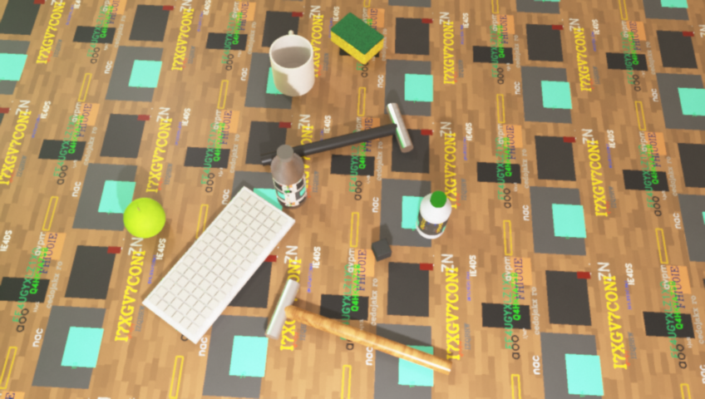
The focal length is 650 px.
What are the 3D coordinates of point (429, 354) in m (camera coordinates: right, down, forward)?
(0.139, 0.280, 1.179)

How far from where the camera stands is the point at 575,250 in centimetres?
129.2

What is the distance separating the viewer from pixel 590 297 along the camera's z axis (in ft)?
4.104

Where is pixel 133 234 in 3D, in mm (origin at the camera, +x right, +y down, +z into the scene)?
(-422, 68, 1257)

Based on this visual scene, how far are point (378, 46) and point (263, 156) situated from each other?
377mm

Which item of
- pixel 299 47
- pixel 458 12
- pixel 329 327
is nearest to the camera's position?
pixel 329 327

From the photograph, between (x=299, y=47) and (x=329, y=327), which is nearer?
(x=329, y=327)

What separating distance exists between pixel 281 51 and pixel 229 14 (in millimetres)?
208

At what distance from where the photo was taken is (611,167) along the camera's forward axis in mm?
1374

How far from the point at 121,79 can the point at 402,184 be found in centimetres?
67.0

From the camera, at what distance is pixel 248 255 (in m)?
1.263

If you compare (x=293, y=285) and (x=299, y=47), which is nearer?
(x=293, y=285)

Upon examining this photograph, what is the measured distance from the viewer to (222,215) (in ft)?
4.260

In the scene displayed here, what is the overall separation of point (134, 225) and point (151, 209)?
0.045m

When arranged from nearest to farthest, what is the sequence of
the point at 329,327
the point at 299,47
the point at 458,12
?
the point at 329,327 < the point at 299,47 < the point at 458,12

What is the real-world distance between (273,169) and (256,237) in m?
0.151

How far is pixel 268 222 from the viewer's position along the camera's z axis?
1.290 meters

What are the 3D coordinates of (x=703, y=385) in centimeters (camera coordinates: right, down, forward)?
(63.7, 33.7, 118.3)

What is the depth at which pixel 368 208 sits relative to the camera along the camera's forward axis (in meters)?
1.325

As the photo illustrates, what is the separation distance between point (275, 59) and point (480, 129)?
472 mm

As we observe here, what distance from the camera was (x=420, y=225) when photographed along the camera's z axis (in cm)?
127.4

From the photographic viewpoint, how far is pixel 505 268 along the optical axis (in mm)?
1273
